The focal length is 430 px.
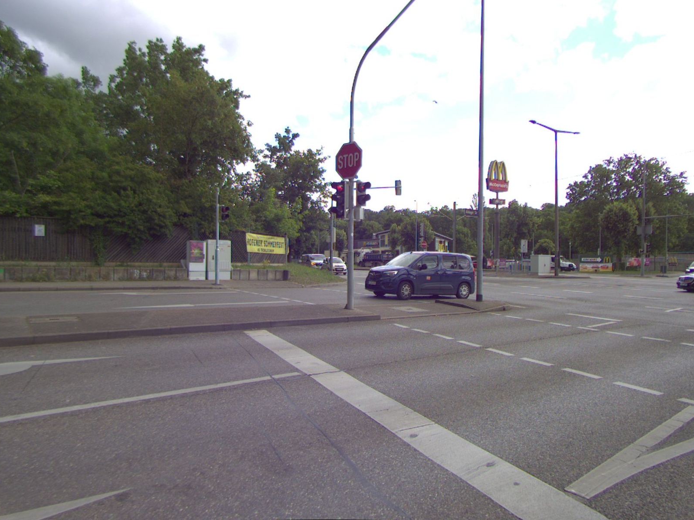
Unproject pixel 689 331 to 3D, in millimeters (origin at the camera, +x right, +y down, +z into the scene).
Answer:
(7439, 1493, 9600)

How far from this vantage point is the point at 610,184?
64833 millimetres

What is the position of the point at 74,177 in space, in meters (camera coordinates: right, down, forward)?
(-11.42, -3.30, 17.47)

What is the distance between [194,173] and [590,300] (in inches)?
740

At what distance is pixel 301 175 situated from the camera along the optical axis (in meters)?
39.5

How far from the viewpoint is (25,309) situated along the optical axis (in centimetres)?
932

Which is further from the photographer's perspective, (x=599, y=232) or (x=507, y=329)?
(x=599, y=232)

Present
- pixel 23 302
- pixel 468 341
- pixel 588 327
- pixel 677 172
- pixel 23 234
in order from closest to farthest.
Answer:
pixel 468 341 < pixel 588 327 < pixel 23 302 < pixel 23 234 < pixel 677 172

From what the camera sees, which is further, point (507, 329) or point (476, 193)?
point (476, 193)

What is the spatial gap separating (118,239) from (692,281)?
2659 cm

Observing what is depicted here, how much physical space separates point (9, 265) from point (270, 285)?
31.1 ft

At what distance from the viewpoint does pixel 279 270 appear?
21890 mm

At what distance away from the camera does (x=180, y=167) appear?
2153 cm

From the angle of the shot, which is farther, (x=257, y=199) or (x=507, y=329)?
(x=257, y=199)

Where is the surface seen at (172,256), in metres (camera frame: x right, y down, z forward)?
(-8.17, -0.16, 19.61)

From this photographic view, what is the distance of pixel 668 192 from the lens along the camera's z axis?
5970 centimetres

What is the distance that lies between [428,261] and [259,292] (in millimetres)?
6280

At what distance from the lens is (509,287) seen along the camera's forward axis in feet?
67.5

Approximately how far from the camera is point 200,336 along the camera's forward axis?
736cm

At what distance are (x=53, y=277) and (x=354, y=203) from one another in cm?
1234

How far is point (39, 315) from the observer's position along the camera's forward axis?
7.63m

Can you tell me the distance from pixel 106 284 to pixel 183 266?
424 cm

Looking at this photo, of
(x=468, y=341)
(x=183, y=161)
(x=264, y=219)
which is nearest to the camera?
(x=468, y=341)
